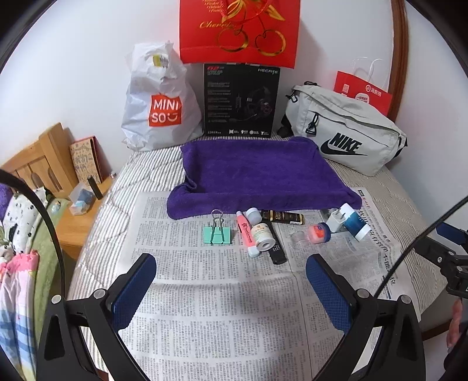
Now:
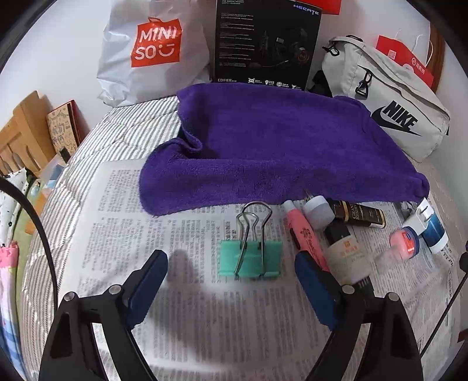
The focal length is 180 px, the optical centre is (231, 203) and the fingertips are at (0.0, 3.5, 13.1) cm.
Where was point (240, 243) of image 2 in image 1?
[212, 228]
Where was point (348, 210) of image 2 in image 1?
[273, 214]
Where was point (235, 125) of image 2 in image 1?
[216, 170]
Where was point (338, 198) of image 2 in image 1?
[269, 209]
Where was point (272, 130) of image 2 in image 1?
[238, 172]
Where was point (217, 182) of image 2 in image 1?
[203, 203]
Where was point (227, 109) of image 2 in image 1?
[212, 159]
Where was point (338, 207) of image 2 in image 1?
[267, 213]
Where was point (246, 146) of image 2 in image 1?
[221, 183]
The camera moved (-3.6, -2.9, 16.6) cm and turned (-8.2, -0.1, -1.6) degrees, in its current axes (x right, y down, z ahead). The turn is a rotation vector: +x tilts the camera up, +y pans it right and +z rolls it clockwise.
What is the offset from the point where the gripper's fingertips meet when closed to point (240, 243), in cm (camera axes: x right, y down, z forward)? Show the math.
Same point in image 1: (212, 228)
Lens distortion: small
With the camera's turn undone = (212, 228) rotated by (8.2, 0.1, 1.6) degrees = (212, 202)
Shift in y = 202 - 243 = -41 px
Pixels from centre = 202 - 203 = -1 px
Depth = (focal length * move down - pixels from centre * move ahead) / shift = (180 * (-2.9) - (-1) * 16.6) / (-41) = (-522 - (-16.6)) / (-41) = -505.4 / (-41) = 12.3 cm
Right of the camera = (x - centre x) * depth / focal length = (240 - 231) * 12.3 / 180 = 0.6 cm
Down from the camera = (y - centre y) * depth / focal length = (243 - 203) * 12.3 / 180 = 2.7 cm
From the fingertips = (right, down, depth) - fingertips = (0.6, 2.7, 12.3) - (0.0, 3.5, 13.1) = (0.6, -0.8, -0.8) cm
Between the fingers? yes
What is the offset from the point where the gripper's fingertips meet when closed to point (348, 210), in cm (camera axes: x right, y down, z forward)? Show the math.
Same point in image 1: (273, 214)
Lens distortion: too large to triangulate
Depth ~ 14.2 cm
Right of the camera ~ 10.9 cm
Down from the camera ~ 0.6 cm
From the fingertips = (right, down, depth) - fingertips = (10.9, 0.6, 14.2) - (0.0, 3.5, 13.1) = (10.9, -2.9, 1.1) cm
Between the fingers? no
